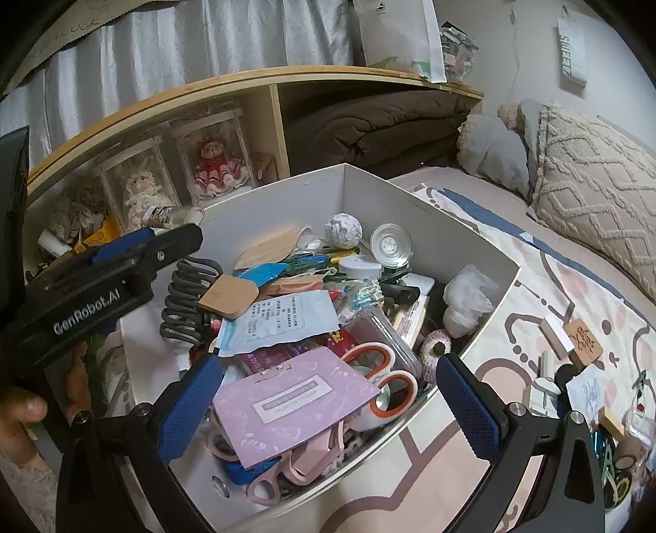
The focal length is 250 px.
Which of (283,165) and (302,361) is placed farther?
(283,165)

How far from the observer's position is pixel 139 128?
0.337 metres

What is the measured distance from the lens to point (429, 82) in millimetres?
547

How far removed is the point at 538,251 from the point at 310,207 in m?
0.402

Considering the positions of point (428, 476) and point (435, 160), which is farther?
point (435, 160)

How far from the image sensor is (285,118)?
570mm

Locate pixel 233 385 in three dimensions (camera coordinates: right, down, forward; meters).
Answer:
(-0.064, 0.069, 0.151)

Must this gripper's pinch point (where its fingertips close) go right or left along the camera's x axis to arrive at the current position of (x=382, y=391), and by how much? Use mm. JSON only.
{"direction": "right", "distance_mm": 37}

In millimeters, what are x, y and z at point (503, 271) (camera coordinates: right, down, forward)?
(165, -11, 200)

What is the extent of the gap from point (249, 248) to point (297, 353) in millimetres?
173

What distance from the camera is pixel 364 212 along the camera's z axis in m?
0.338

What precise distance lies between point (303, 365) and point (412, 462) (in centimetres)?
13.5

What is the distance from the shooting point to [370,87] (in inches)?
23.32

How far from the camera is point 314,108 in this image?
0.567 meters

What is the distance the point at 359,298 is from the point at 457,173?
0.701m

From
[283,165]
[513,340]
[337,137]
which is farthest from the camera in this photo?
[283,165]

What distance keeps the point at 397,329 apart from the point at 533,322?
23.2cm

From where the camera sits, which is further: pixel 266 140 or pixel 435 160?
pixel 435 160

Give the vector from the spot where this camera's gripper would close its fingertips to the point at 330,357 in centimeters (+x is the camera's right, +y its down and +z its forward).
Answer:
(-0.1, 1.7, 4.9)

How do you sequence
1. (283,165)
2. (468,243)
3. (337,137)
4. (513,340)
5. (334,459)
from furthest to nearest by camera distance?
(283,165)
(337,137)
(513,340)
(468,243)
(334,459)

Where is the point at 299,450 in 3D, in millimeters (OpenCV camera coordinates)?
(-19, 105, 133)

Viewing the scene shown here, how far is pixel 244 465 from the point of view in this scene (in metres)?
0.097

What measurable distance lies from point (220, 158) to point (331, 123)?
0.891ft

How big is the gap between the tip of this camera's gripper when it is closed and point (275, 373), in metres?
0.059

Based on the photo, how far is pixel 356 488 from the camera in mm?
159

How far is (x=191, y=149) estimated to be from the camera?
1.493 ft

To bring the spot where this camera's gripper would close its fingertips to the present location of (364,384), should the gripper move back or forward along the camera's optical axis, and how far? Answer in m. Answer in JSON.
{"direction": "forward", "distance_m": 0.023}
